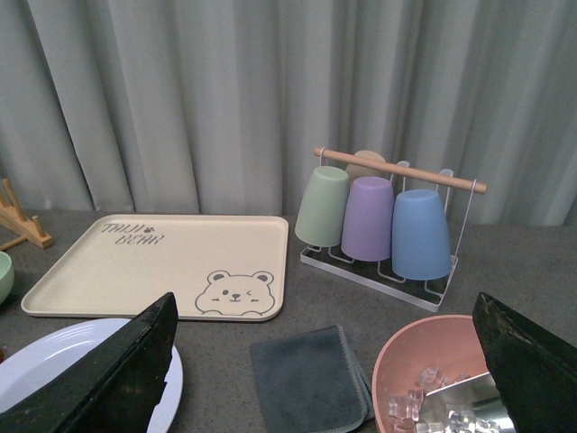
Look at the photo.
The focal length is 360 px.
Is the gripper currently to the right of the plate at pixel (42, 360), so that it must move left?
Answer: Yes
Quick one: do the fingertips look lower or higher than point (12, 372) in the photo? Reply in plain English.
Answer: The fingertips are higher in the photo.
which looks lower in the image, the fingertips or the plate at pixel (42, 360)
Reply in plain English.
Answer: In the image, the plate at pixel (42, 360) appears lower than the fingertips.
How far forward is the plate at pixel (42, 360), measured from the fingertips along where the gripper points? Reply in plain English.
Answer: Roughly 19.8 cm ahead of the tips.
